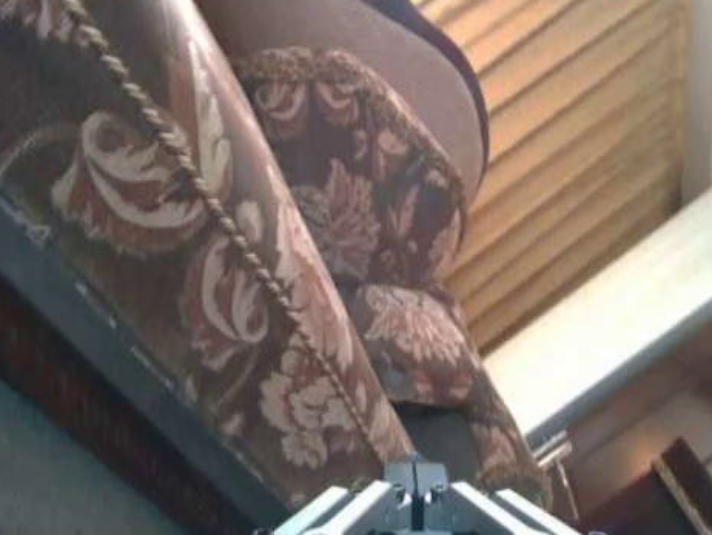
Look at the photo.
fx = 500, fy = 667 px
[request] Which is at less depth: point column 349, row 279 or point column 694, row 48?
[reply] Point column 349, row 279 is nearer the lens.
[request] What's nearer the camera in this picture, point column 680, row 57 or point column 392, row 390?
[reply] It's point column 392, row 390.
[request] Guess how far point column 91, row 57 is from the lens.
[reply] 0.49 m from the camera.
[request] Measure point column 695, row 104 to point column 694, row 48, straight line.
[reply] Just about 0.23 m.
